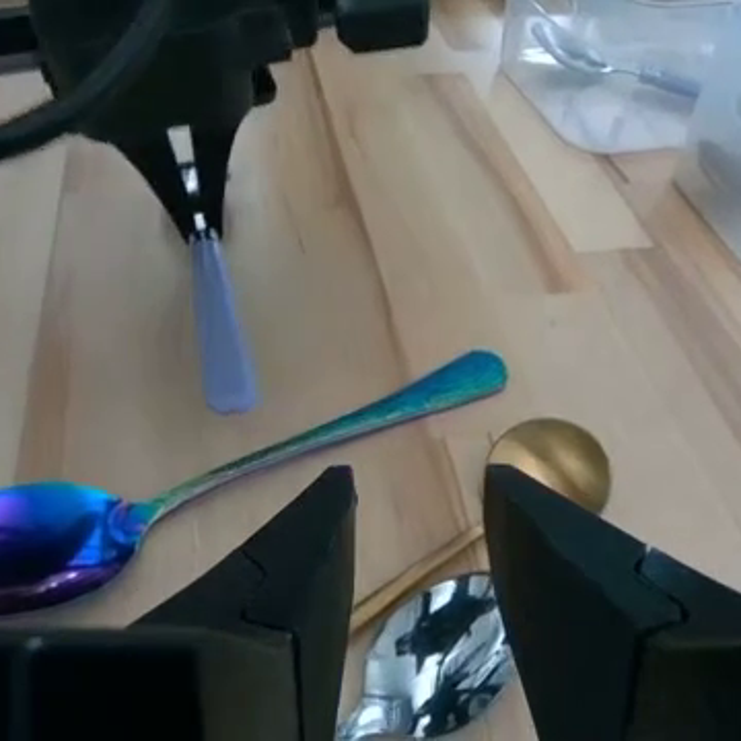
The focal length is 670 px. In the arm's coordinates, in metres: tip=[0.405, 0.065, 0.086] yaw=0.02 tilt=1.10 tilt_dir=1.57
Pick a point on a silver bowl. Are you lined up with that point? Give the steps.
Silver bowl: at (433, 643)
Spot straight below the gripper: (389, 678)
Offset right in the image ≈ 0.012 m
Offset up in the image ≈ 0.009 m
Image right, in the arm's axes = (cos(yaw), sin(yaw)) = (cos(0.02), sin(0.02)) = (1.000, 0.020)
Image up, in the arm's axes = (-sin(yaw), cos(yaw)) = (-0.020, 1.000)
Move = offset right * image right + offset up * image up = 0.012 * (1.000, 0.020) + 0.009 * (-0.020, 1.000) = (0.012, 0.009) m
New position = tip + move = (0.405, 0.065) + (0.012, 0.009) = (0.417, 0.074) m
Distance to move = sqrt(0.012^2 + 0.009^2) = 0.015 m
Lined up (within 0.02 m)? 0.015 < 0.02, so yes
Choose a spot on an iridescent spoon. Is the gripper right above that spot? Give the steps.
Iridescent spoon: at (124, 525)
Spot straight below the gripper: (389, 678)
Offset right in the image ≈ -0.078 m
Offset up in the image ≈ 0.041 m
Image right, in the arm's axes = (cos(yaw), sin(yaw)) = (cos(0.02), sin(0.02)) = (1.000, 0.020)
Image up, in the arm's axes = (-sin(yaw), cos(yaw)) = (-0.020, 1.000)
Move = offset right * image right + offset up * image up = -0.078 * (1.000, 0.020) + 0.041 * (-0.020, 1.000) = (-0.079, 0.039) m
New position = tip + move = (0.405, 0.065) + (-0.079, 0.039) = (0.326, 0.104) m
Distance to move = sqrt((-0.079)^2 + 0.039^2) = 0.088 m
Lined up (within 0.02 m)? 0.088 >= 0.02, so no
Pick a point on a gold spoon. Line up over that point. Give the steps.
Gold spoon: at (550, 457)
Spot straight below the gripper: (389, 678)
Offset right in the image ≈ 0.052 m
Offset up in the image ≈ 0.065 m
Image right, in the arm's axes = (cos(yaw), sin(yaw)) = (cos(0.02), sin(0.02)) = (1.000, 0.020)
Image up, in the arm's axes = (-sin(yaw), cos(yaw)) = (-0.020, 1.000)
Move = offset right * image right + offset up * image up = 0.052 * (1.000, 0.020) + 0.065 * (-0.020, 1.000) = (0.051, 0.066) m
New position = tip + move = (0.405, 0.065) + (0.051, 0.066) = (0.456, 0.131) m
Distance to move = sqrt(0.051^2 + 0.066^2) = 0.083 m
Lined up before moving (within 0.02 m)? 0.083 >= 0.02, so no
